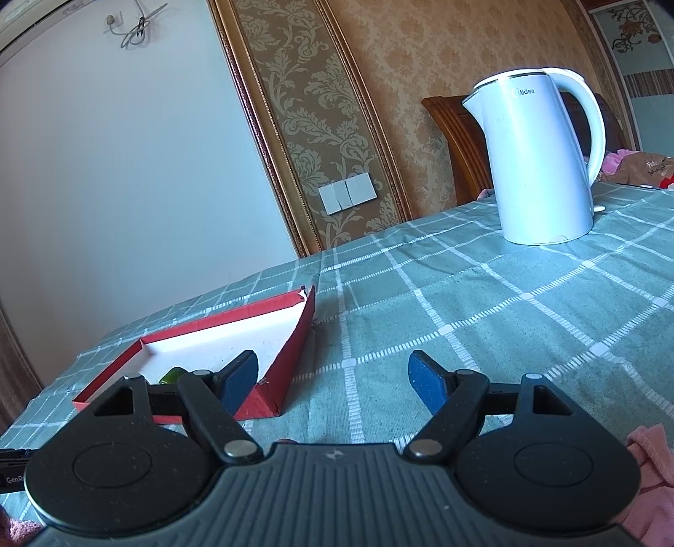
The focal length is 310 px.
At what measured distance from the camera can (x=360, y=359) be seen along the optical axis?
0.893 ft

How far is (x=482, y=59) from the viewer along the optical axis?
42.05 inches

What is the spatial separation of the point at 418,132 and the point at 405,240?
69.3cm

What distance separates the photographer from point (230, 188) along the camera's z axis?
920 mm

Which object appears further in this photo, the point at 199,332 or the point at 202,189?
the point at 202,189

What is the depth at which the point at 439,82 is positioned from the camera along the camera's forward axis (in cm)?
103.4

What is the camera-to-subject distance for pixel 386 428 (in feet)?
0.610

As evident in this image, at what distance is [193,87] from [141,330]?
76.4 cm

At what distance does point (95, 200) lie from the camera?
82.5 centimetres

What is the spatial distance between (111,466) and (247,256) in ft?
3.196

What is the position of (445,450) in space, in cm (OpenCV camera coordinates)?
(2.3, 3.5, 5.5)

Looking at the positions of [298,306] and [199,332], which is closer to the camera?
[298,306]

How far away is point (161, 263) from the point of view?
92.4 centimetres

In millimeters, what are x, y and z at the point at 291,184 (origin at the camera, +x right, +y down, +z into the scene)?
(-127, -288, 904)

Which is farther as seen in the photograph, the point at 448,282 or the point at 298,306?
the point at 298,306

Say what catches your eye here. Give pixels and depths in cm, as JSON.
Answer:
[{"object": "tray", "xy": [291, 362], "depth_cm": 27.9}, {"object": "checked tablecloth", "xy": [506, 320], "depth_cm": 24.1}, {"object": "white electric kettle", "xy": [539, 160], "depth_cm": 31.1}]

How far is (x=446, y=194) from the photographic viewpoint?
1118mm

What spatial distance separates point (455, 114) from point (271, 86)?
0.661 metres
